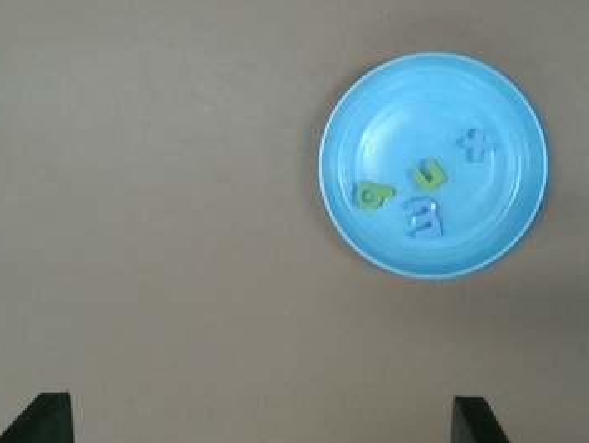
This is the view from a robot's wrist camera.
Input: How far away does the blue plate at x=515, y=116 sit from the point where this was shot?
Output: 22.2 inches.
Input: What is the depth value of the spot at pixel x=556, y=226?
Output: 23.1 inches.
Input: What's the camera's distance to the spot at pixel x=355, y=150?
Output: 23.3 inches.
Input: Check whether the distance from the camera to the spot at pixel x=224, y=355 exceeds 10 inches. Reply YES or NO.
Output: YES.
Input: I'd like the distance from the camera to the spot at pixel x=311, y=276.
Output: 24.3 inches.
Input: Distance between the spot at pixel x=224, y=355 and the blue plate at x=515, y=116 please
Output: 13.9 inches.
